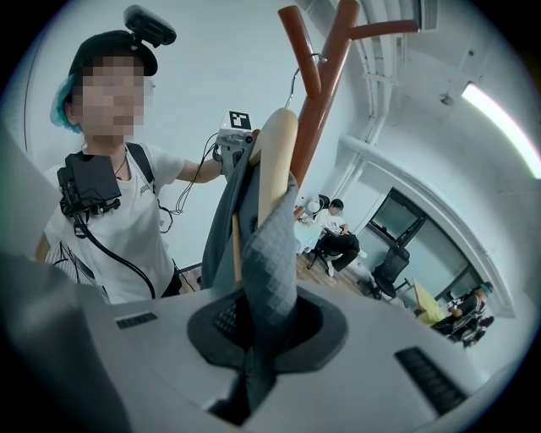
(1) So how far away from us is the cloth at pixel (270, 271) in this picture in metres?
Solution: 0.062m
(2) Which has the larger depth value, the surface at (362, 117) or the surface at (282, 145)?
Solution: the surface at (362, 117)
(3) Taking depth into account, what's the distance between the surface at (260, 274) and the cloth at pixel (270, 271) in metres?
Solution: 0.005m
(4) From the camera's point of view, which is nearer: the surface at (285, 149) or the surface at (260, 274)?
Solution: the surface at (260, 274)
